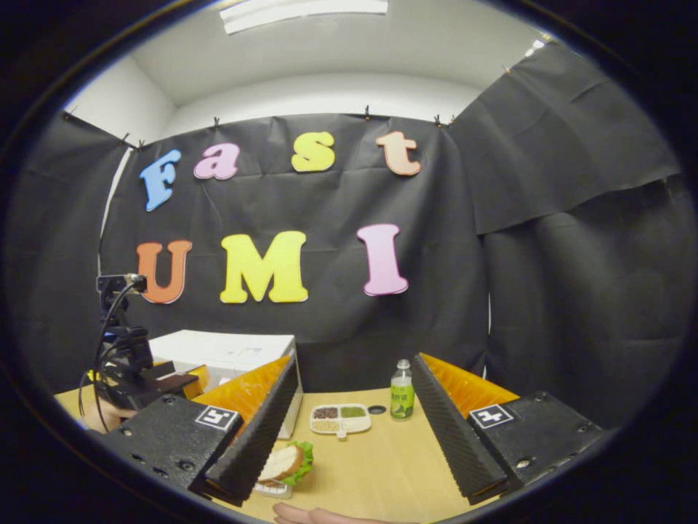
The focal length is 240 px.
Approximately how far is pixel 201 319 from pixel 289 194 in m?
0.675

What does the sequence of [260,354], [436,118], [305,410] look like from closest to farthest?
[260,354] → [305,410] → [436,118]

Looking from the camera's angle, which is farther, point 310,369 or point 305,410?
point 310,369

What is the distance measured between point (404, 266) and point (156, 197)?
118.3cm

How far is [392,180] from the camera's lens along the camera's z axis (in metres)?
0.939

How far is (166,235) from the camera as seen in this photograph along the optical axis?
0.779 metres

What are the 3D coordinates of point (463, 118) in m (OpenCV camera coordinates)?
(0.583, -0.838, 0.868)

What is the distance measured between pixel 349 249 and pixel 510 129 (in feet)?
2.892

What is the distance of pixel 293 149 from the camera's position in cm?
92.8

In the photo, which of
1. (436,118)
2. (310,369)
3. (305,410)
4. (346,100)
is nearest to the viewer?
(305,410)

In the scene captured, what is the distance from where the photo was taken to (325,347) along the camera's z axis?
31.28 inches

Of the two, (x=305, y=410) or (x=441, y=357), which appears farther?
(x=441, y=357)

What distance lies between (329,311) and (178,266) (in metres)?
0.665

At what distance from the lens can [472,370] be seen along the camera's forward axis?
2.680ft

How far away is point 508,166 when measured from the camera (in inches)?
26.52

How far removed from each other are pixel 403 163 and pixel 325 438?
1.162m

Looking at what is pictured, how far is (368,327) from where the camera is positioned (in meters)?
0.820

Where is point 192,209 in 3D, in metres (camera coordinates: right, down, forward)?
(-0.685, -0.262, 0.831)

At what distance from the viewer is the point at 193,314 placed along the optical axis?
2.508ft

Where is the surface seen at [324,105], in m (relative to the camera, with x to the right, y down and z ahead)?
(-0.182, -1.332, 1.366)

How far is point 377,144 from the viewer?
3.161 feet

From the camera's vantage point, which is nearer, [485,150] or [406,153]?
[485,150]

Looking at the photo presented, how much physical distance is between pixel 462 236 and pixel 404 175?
0.395m
